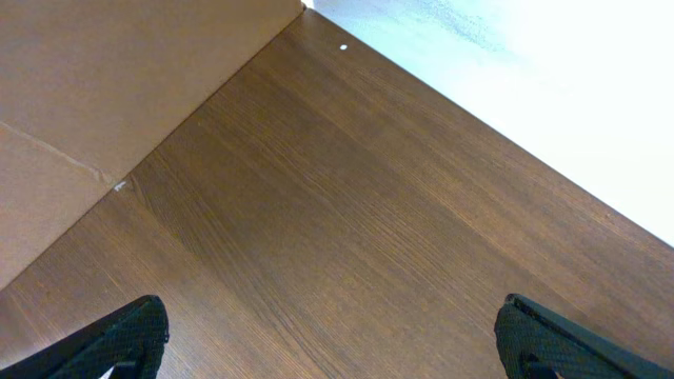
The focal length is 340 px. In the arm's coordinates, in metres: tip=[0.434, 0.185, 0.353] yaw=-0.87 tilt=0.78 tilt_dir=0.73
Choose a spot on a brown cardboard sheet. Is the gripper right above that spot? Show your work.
Brown cardboard sheet: at (113, 64)
Spot straight below the gripper: (343, 307)
Offset right in the picture ≈ -0.267 m
Offset up in the picture ≈ 0.262 m
Picture right, in the arm's axes = (cos(yaw), sin(yaw)) = (cos(-0.87), sin(-0.87)) = (0.645, -0.764)
Picture up, in the arm's axes = (-sin(yaw), cos(yaw)) = (0.764, 0.645)
Move = offset right * picture right + offset up * picture up = -0.267 * (0.645, -0.764) + 0.262 * (0.764, 0.645) = (0.028, 0.373) m
Goal = tip + move = (0.434, 0.185) + (0.028, 0.373) = (0.462, 0.558) m
Distance to move = sqrt(0.028^2 + 0.373^2) = 0.374 m
Lined up (within 0.02 m)? 0.374 >= 0.02, so no
